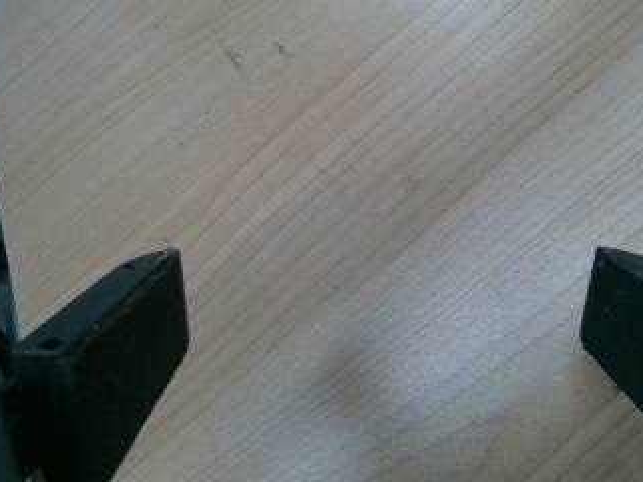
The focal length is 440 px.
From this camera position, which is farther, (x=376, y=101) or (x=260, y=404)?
(x=376, y=101)

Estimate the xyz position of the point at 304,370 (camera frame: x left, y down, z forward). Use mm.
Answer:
(6, 43, 146)

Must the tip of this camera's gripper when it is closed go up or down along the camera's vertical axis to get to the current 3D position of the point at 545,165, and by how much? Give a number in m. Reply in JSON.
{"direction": "up", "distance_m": 0.032}

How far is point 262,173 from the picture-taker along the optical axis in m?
0.18

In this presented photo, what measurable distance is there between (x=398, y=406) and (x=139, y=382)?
0.08 metres

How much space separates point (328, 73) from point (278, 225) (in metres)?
0.07

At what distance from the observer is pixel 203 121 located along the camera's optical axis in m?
0.21

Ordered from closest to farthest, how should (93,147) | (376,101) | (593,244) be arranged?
(593,244) < (376,101) < (93,147)

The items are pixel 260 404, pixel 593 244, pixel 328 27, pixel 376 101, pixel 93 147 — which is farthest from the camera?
pixel 93 147

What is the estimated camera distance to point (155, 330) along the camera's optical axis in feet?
0.28

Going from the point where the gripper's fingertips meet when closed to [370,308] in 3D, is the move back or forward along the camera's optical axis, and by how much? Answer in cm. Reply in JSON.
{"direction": "forward", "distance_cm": 3.1}

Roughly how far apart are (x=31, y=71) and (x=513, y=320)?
1.101 feet

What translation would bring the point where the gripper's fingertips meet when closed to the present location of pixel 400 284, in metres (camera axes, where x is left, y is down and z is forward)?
(-0.013, 0.007, 0.030)

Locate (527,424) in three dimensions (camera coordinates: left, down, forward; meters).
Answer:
(-0.056, 0.050, 0.116)

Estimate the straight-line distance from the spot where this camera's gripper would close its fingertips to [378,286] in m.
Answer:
0.03

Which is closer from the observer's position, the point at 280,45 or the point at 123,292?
the point at 123,292

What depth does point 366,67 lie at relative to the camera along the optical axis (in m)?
0.18

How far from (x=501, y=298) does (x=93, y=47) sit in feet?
0.93

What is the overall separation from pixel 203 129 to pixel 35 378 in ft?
0.53

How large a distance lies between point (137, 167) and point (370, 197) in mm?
124

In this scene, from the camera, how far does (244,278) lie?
0.17 metres

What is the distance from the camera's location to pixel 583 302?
4.75 inches

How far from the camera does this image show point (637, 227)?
4.78 inches

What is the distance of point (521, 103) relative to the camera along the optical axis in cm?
14.9

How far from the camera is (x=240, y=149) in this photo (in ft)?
0.63

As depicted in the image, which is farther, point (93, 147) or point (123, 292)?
point (93, 147)

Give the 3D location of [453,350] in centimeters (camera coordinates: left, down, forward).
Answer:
(-4.0, 3.3, 13.0)
